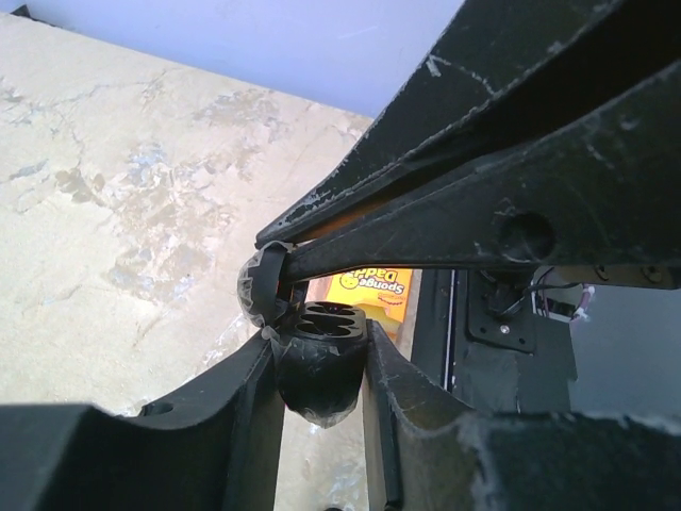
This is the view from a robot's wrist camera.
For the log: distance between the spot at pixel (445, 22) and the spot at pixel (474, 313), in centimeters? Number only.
39.5
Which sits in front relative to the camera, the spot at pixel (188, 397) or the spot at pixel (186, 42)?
spot at pixel (188, 397)
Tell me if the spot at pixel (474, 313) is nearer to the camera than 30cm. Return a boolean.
False
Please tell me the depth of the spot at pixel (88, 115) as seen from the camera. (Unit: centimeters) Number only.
51.6
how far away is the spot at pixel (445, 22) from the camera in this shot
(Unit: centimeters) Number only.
55.3
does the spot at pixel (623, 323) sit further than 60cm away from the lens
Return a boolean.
False
